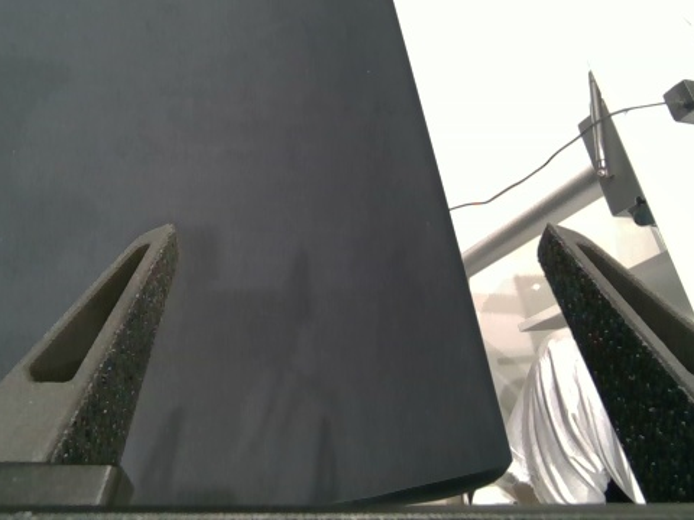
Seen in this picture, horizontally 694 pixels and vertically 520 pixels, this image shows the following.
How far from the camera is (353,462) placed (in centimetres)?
34.6

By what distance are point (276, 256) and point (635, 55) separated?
2.256ft

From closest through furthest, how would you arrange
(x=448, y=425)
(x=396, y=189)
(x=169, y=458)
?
(x=169, y=458)
(x=448, y=425)
(x=396, y=189)

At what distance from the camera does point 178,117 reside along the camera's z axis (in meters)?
0.396

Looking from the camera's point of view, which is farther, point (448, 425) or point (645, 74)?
point (645, 74)

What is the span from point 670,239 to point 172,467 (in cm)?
64.5

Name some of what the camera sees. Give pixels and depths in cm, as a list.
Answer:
- metal stand (613, 152): 70.6 cm

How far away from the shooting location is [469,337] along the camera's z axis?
1.393 ft

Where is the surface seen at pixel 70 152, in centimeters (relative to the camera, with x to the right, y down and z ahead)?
(-21.4, -8.3, 34.7)

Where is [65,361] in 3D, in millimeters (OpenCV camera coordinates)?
(-50, 18, 80)

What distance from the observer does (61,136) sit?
0.349 metres

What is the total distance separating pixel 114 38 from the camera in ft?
1.319

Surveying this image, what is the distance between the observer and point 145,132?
14.89 inches

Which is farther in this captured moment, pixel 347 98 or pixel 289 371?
pixel 347 98

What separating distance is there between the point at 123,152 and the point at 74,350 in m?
0.327

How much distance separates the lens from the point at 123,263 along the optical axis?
0.098m

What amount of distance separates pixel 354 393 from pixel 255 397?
78 mm

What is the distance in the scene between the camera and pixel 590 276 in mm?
104
